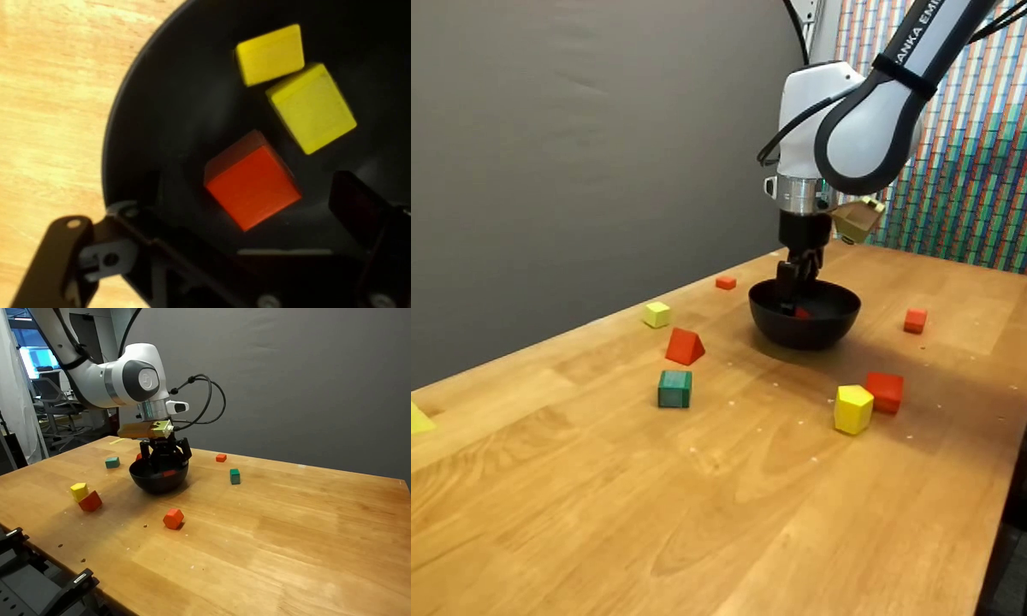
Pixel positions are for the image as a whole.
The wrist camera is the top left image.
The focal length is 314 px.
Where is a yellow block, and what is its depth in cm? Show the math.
Position in the image: (314, 111)
Edges: (293, 77), (331, 141)
Span in the image = √((331 − 293)² + (141 − 77)²) = 74 px
True span ≈ 3.7 cm
Depth = focal length × true span / span in the image = 314 × 3.7 / 74 = 15.7 cm
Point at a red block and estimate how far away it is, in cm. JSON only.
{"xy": [253, 188], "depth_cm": 14.9}
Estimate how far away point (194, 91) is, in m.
0.152
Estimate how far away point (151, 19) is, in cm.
16.4
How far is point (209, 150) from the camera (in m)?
0.170
